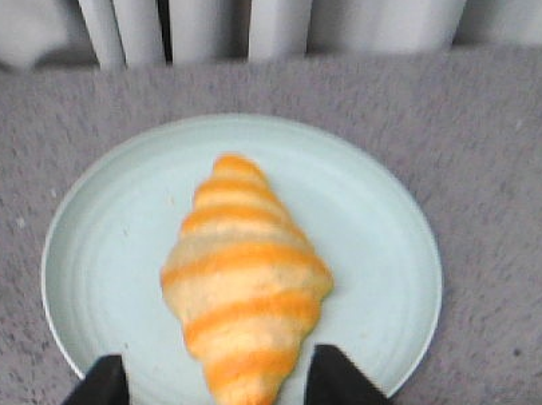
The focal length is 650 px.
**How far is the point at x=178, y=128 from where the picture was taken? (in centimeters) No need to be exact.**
40cm

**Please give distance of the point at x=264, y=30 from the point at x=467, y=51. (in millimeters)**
154mm

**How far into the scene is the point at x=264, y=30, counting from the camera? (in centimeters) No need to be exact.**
47cm

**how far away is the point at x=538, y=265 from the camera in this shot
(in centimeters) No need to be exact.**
38cm

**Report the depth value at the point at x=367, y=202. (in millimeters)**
383mm

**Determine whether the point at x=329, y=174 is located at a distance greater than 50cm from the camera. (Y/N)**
N

